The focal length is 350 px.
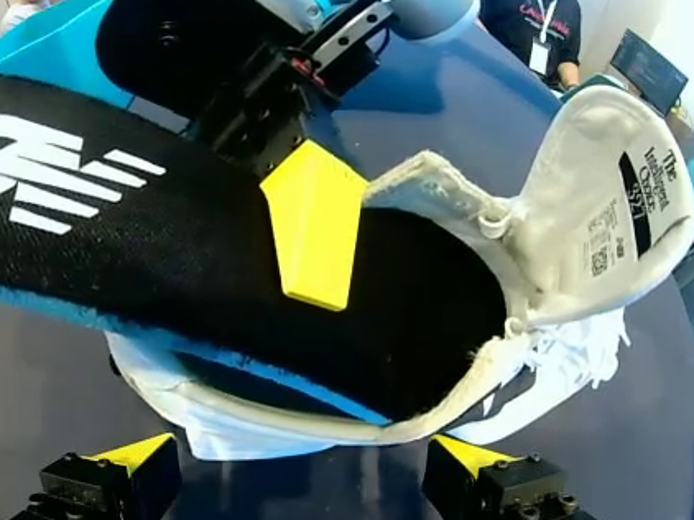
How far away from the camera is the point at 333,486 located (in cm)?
15.0

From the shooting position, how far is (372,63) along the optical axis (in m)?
0.132

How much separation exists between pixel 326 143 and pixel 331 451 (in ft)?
0.483

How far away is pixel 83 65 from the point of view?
0.682ft

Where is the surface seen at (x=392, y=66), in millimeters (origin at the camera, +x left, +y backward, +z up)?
(-67, -417, 262)

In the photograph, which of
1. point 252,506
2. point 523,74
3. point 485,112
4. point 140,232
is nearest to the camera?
point 140,232

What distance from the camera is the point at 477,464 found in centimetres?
7.9

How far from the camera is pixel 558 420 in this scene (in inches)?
7.25

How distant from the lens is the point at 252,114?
122mm

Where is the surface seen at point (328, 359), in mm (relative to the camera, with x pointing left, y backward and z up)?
(4, -83, -24)

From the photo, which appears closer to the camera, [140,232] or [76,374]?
[140,232]

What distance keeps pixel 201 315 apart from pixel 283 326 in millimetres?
19

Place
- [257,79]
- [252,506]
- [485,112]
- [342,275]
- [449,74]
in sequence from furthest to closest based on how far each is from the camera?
[449,74] > [485,112] > [252,506] > [257,79] > [342,275]

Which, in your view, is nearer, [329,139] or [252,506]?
[329,139]

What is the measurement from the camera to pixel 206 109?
138mm

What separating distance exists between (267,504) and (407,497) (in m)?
0.074

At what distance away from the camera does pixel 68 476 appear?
0.048 metres

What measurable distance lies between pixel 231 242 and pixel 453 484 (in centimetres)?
9.0

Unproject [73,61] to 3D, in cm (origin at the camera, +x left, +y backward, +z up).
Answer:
(22.1, -19.1, 18.4)

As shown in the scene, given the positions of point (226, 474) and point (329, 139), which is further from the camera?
point (226, 474)

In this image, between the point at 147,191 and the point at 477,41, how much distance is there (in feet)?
2.433

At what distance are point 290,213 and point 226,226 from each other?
0.016m

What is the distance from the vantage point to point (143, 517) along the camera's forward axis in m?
0.063
